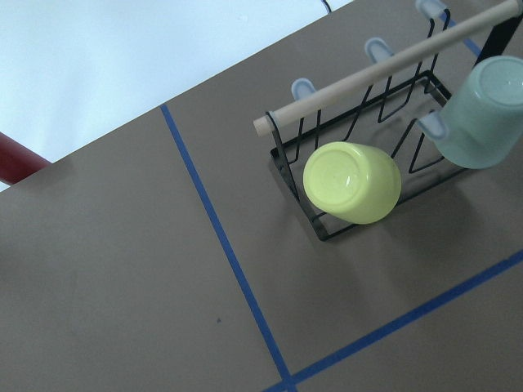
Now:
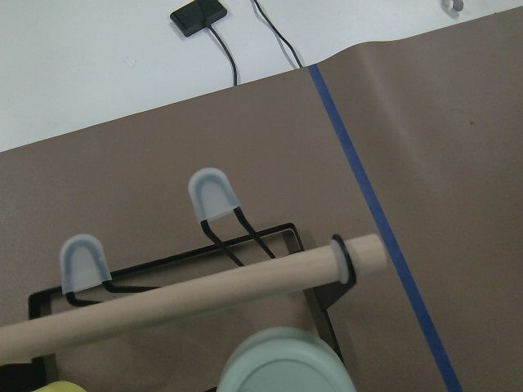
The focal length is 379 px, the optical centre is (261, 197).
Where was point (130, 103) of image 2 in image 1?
[255, 47]
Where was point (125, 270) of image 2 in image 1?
[323, 126]
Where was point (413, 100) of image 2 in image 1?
out of view
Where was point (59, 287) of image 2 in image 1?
[282, 146]
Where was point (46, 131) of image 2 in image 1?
[200, 80]
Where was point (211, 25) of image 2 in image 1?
out of view
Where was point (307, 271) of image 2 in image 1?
[505, 11]
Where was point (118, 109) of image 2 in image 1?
[248, 54]
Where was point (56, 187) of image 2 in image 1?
[253, 93]
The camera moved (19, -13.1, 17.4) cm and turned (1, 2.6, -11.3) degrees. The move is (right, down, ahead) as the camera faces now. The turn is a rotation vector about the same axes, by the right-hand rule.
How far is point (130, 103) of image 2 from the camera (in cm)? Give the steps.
Match in image 1: (255, 47)
Lens distortion: small
With the camera's turn undone = (255, 47) rotated by (-1, -2.6, 11.3) degrees = (267, 55)
Parallax in x = 267 - 130 = 137 px
Pixels from centre = 267 - 261 = 6 px
Depth = (focal length * move right - pixels from centre * move ahead) / parallax = (379 * 19 - 6 * 17.4) / 137 = (7201 - 104.4) / 137 = 7096.6 / 137 = 51.8 cm
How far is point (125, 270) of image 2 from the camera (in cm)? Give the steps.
Match in image 1: (323, 126)
Lens distortion: small
With the camera's turn undone = (323, 126) rotated by (-1, -2.6, 11.3) degrees = (317, 145)
Parallax in x = 317 - 125 = 192 px
Pixels from centre = 317 - 261 = 56 px
Depth = (focal length * move right - pixels from centre * move ahead) / parallax = (379 * 19 - 56 * 17.4) / 192 = (7201 - 974.4) / 192 = 6226.6 / 192 = 32.4 cm
